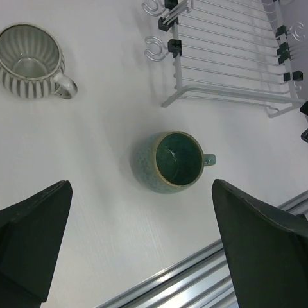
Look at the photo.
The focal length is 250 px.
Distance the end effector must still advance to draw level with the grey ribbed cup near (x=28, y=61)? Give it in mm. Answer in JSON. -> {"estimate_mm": 289}
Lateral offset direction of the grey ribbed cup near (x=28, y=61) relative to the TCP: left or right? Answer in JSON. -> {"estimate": "left"}
